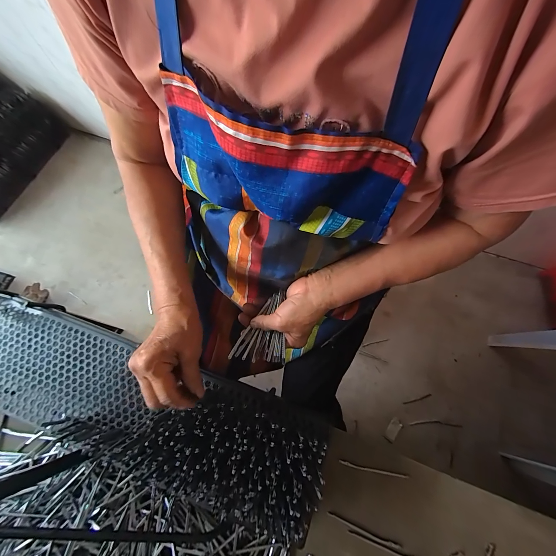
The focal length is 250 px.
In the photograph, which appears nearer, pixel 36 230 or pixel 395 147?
pixel 395 147

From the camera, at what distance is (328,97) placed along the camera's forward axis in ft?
0.510

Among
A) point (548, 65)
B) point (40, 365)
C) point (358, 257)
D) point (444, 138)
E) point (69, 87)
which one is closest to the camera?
point (548, 65)

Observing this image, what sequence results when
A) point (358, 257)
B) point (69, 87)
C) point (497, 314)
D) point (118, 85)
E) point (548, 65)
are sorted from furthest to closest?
1. point (69, 87)
2. point (497, 314)
3. point (358, 257)
4. point (118, 85)
5. point (548, 65)

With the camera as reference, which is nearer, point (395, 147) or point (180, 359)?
point (395, 147)

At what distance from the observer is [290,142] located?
16.8 centimetres

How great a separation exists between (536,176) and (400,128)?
120mm

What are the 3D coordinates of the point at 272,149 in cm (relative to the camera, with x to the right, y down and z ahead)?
(-0.4, -8.9, 17.3)

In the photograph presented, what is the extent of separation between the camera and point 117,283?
3.521 feet

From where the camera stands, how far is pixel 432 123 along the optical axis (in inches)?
6.31

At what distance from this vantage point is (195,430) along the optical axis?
30.6cm

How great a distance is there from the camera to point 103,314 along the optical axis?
1.019 metres

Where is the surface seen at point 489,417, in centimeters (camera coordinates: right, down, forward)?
(72.4, 47.8, 85.6)

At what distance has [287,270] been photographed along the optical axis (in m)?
0.326

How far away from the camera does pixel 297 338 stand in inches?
13.22

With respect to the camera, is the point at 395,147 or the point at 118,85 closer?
the point at 395,147

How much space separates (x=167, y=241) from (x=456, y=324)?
3.444ft

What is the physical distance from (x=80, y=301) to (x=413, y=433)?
1.345 m

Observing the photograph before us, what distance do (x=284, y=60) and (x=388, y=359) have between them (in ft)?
3.177

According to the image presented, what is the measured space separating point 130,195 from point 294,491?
1.368 feet

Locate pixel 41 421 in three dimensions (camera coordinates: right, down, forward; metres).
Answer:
(-0.333, 0.202, 0.352)

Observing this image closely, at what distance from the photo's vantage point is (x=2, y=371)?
1.219ft

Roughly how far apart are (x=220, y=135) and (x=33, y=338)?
0.437 m
